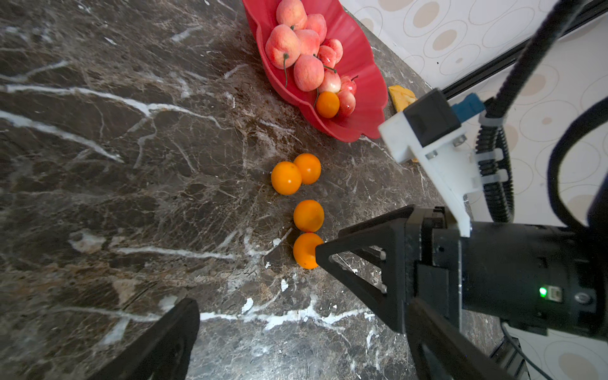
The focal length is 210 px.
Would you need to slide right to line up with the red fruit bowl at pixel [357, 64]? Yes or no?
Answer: Yes
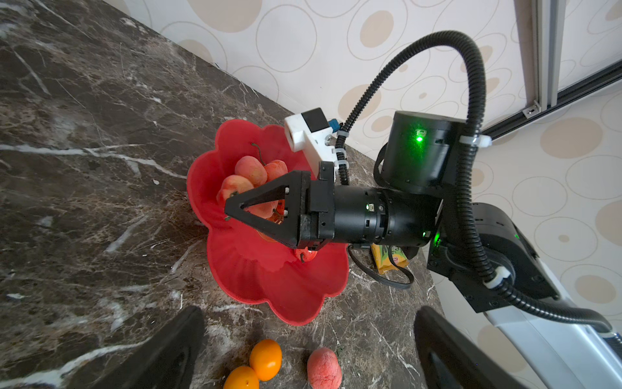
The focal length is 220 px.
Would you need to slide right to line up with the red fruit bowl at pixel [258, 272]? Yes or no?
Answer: No
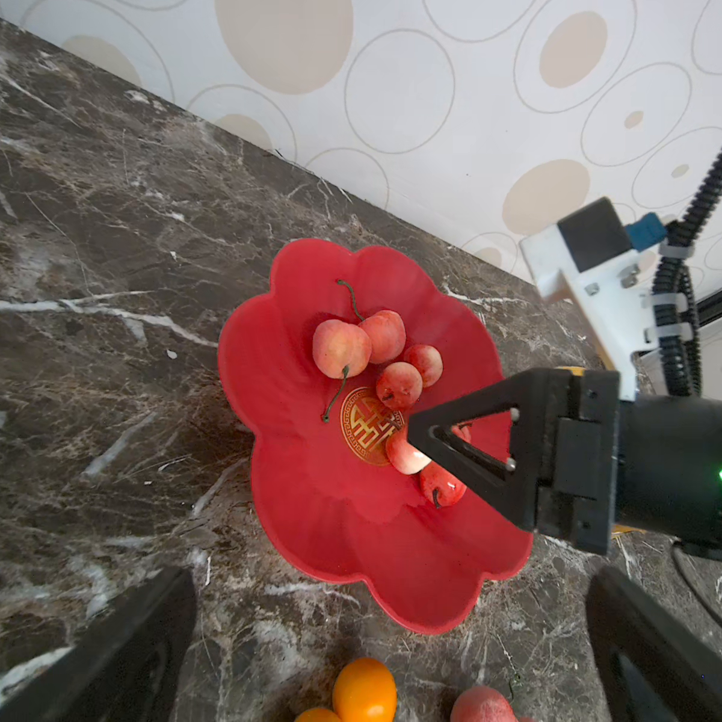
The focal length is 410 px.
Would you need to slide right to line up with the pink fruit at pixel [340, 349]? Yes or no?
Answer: No
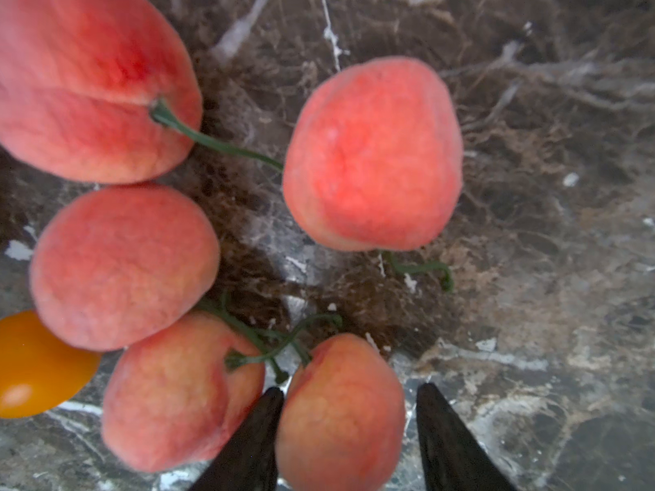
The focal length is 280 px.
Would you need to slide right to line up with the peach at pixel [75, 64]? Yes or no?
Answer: No
